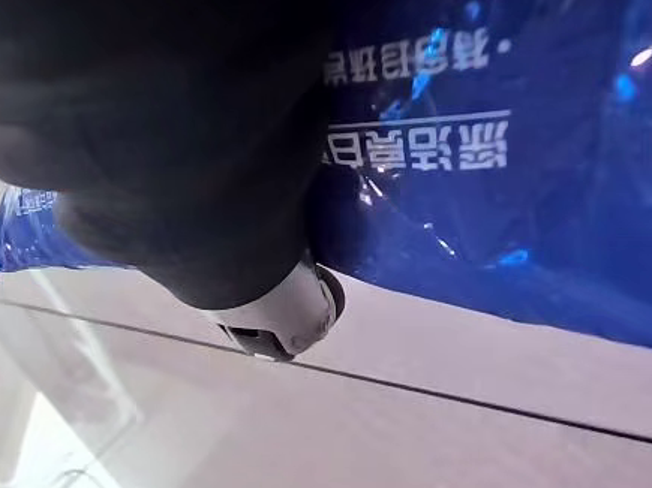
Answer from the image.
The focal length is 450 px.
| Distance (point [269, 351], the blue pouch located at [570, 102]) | 7.6 centimetres. |
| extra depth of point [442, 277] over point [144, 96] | 2.2 centimetres. |
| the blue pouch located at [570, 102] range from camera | 5.2 centimetres. |
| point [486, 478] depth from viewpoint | 45.0 centimetres. |
